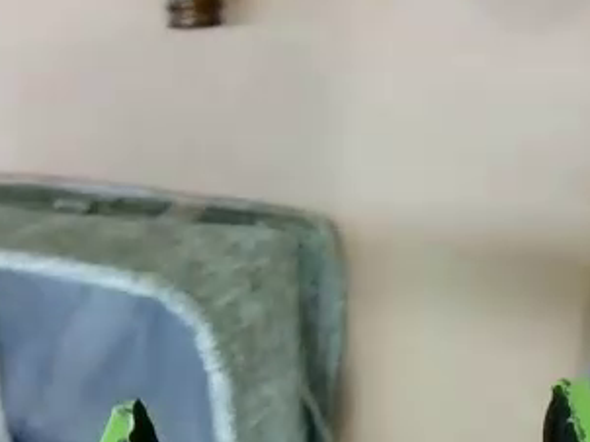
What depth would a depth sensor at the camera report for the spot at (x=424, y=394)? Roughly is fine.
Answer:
around 32cm
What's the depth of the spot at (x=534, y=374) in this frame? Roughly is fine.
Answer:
around 29cm
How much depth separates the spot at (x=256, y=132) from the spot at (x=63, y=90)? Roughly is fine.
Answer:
around 5cm
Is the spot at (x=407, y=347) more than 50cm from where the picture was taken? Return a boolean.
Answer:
false
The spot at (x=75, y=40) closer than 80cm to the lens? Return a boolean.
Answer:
true
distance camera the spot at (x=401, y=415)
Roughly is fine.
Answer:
around 33cm
